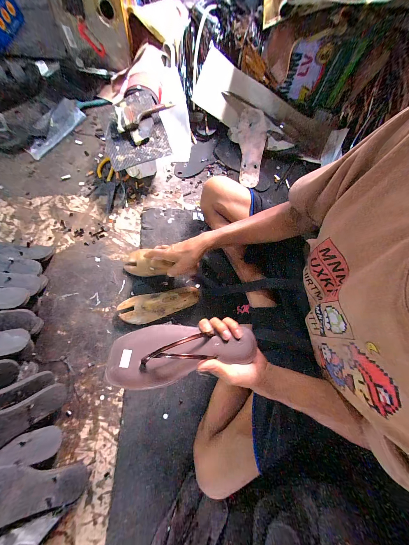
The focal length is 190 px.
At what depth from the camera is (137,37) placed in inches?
27.33

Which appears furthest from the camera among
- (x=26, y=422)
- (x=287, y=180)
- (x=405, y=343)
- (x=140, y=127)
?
(x=287, y=180)

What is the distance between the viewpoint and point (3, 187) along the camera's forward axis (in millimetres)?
693

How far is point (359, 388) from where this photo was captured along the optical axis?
0.855 ft

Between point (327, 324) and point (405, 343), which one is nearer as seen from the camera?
point (405, 343)

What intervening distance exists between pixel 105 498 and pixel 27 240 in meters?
0.753

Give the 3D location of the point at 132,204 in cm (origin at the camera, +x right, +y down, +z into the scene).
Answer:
(-24.1, -22.6, 64.6)

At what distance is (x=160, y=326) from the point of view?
1.084ft

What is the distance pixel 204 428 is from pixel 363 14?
40.53 inches

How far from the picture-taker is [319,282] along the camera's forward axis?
361 millimetres

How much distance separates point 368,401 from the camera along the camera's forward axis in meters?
0.248

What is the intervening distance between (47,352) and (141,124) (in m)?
0.710

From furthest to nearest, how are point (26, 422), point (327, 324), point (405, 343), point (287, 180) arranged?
point (287, 180) → point (26, 422) → point (327, 324) → point (405, 343)

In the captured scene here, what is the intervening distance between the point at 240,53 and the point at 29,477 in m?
1.283

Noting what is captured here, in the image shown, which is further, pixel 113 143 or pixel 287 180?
pixel 287 180

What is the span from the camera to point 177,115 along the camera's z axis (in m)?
0.656

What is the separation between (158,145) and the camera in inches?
22.93

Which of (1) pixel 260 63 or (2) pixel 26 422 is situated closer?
(2) pixel 26 422

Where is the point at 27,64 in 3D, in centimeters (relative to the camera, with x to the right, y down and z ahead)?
(-69.3, -81.7, 76.1)

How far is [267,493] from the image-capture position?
0.464m

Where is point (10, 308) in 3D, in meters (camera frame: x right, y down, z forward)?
(-0.482, 0.088, 0.481)

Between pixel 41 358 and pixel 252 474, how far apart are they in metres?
0.594

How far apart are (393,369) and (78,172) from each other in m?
0.936
